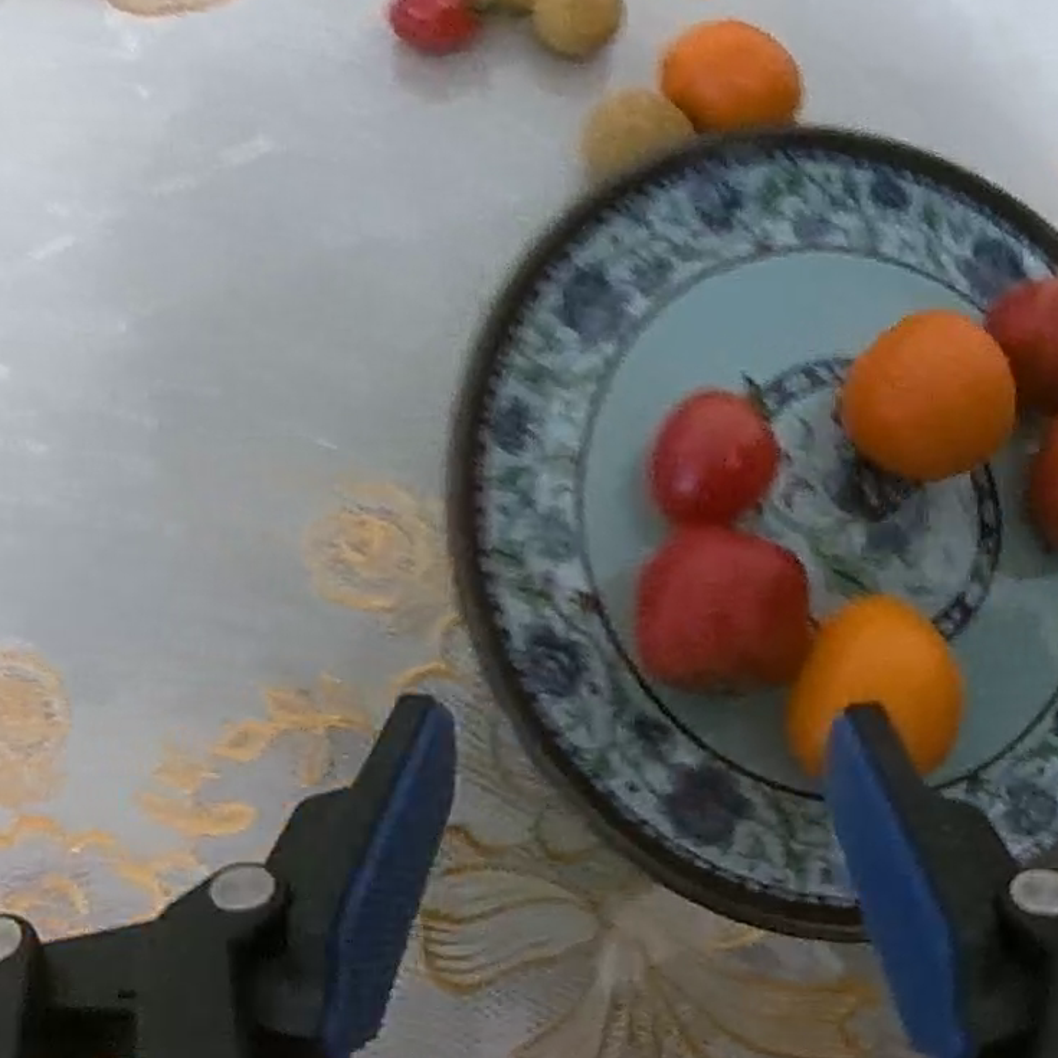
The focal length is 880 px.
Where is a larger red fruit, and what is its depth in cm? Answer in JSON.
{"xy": [723, 598], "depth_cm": 14.7}
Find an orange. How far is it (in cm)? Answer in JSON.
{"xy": [883, 655], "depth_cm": 14.9}
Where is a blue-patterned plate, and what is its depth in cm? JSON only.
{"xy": [762, 259], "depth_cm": 19.6}
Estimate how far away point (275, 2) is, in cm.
20.3
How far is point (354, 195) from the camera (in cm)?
19.1
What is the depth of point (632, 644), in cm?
16.8
